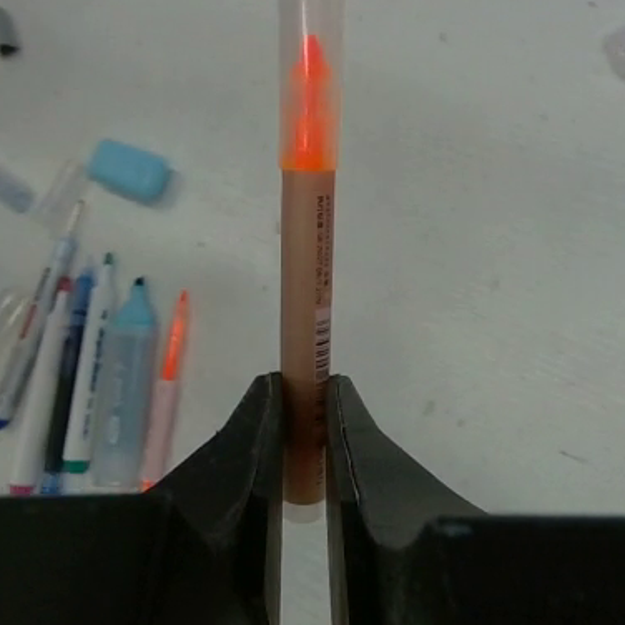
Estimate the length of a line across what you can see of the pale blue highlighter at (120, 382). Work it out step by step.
Real span ≈ 2.6 cm
Endpoints: (101, 381), (152, 386)
Apparent span = √((152 − 101)² + (386 − 381)²) = 51 px
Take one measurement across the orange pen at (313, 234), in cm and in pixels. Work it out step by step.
Real span ≈ 1.0 cm
Endpoints: (281, 234), (333, 234)
Apparent span = 333 − 281 = 52 px
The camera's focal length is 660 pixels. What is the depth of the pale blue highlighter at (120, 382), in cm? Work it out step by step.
Depth = focal length × real span ÷ apparent span = 660 × 2.6 ÷ 51 = 33.6 cm
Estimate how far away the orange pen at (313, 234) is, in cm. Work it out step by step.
Depth = focal length × real span ÷ apparent span = 660 × 1.0 ÷ 52 = 12.7 cm
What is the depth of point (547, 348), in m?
0.291
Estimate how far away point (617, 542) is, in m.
0.033
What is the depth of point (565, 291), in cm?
29.4
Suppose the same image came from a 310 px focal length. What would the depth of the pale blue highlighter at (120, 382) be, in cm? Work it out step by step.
Depth = focal length × real span ÷ apparent span = 310 × 2.6 ÷ 51 = 15.8 cm
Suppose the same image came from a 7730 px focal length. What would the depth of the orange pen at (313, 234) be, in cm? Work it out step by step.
Depth = focal length × real span ÷ apparent span = 7730 × 1.0 ÷ 52 = 148.7 cm
